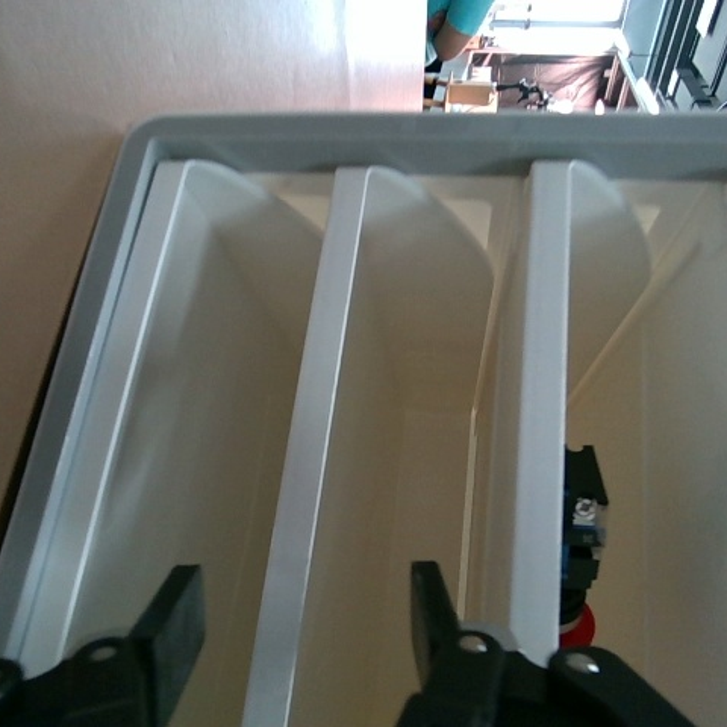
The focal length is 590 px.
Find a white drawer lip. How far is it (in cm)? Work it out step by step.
Location: (309, 455)
Edges: (286, 445), (327, 451)
Span in the image = sqrt((327 - 286)^2 + (451 - 445)^2) = 41 px
Physical span ≈ 1.2 cm
Distance from the camera = focal length * physical span / span in the image = 590 * 1.2 / 41 = 17.3 cm
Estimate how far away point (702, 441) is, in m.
0.193
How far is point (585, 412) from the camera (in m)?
0.313
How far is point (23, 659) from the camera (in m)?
0.164
